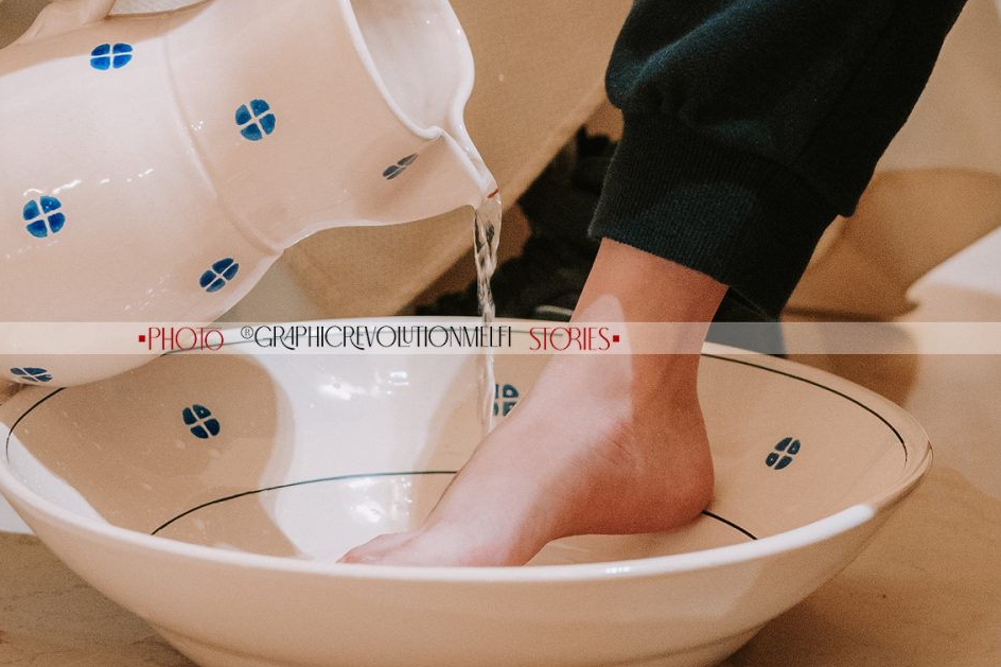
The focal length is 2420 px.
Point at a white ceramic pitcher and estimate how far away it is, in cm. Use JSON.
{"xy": [173, 153], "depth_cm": 95.5}
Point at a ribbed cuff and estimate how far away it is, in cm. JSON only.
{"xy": [712, 209], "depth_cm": 96.5}
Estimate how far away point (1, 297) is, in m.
0.977
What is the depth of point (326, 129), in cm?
93.2
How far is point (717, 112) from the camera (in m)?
0.951
